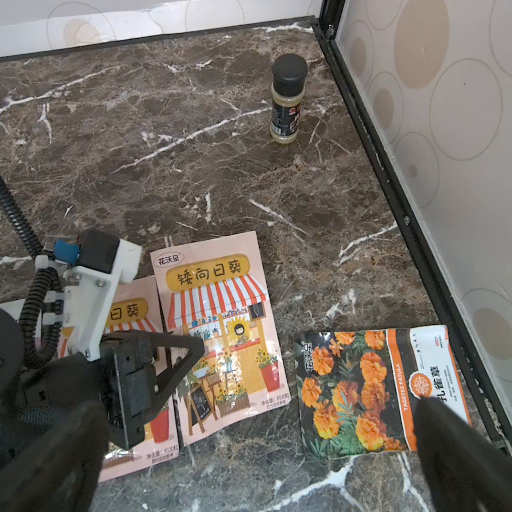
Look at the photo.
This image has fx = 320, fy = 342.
1. Of the right or left border of the picture, which does the marigold packet at (x=367, y=374) sit away from?
left
2. If you crop this photo a little at a time from the top edge, which of the black-capped spice bottle at (x=291, y=67) or the marigold packet at (x=367, y=374) gets cut off first?
the black-capped spice bottle
3. In a list sorted by decreasing x-coordinate, would an object exactly at the image centre come after or before the marigold packet at (x=367, y=374)?
after
4. If a gradient fades the image to black at its bottom edge, which of the black-capped spice bottle at (x=291, y=67) or the marigold packet at (x=367, y=374) would be dimmed more?
the marigold packet
